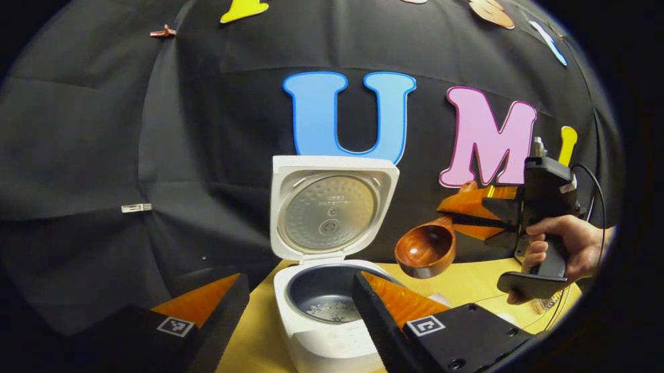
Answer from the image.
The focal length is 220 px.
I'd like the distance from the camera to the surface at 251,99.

0.513 meters

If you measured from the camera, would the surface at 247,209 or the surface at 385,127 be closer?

the surface at 385,127

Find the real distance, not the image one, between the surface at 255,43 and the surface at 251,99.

0.207 meters

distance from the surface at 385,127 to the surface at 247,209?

0.492 meters

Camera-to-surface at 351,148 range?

0.532 meters

